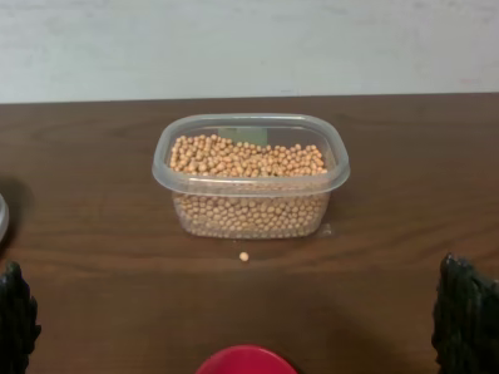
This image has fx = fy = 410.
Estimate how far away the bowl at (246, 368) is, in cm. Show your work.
True span ≈ 4.9 cm
Opposite edges: (199, 367), (291, 367)
Span in the image = 291 - 199 = 92 px
Distance = focal length · true span / span in the image = 410 · 4.9 / 92 = 21.8 cm
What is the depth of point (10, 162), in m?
0.475
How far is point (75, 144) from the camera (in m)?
0.505
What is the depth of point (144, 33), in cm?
56.8
